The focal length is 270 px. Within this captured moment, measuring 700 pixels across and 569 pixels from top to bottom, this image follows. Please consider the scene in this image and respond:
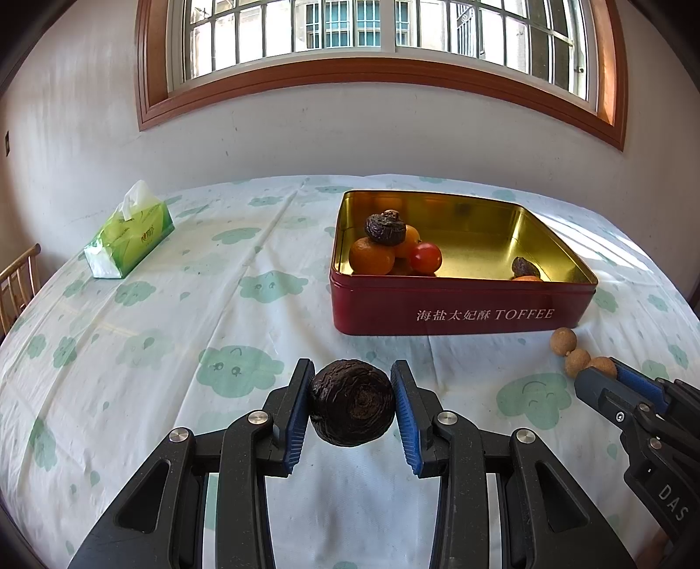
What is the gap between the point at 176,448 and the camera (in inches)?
2.29

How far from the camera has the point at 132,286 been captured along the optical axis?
24.7 cm

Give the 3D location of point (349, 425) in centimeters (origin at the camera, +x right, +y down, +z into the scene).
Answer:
(-0.1, 5.0, 9.6)

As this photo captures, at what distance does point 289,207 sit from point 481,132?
1.686ft

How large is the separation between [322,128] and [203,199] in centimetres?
33.1

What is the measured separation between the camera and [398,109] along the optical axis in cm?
51.8

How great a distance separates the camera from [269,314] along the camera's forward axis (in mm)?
213

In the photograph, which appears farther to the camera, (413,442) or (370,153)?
(370,153)

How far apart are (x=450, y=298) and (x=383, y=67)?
1.954ft

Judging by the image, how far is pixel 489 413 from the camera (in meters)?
0.141

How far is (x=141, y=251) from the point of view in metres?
0.286

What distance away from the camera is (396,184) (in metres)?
0.467

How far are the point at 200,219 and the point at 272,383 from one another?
0.349 meters

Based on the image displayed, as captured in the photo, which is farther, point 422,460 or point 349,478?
point 349,478

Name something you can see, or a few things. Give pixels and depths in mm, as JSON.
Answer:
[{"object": "tissue box", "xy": [129, 239], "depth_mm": 263}, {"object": "table", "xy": [131, 350], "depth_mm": 175}, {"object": "wrinkled dark fruit", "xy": [351, 409], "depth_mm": 96}]

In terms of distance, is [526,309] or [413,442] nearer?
[413,442]

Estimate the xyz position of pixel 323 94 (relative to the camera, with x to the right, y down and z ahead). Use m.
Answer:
(-0.067, -0.483, 0.508)

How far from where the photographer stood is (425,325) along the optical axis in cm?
18.6
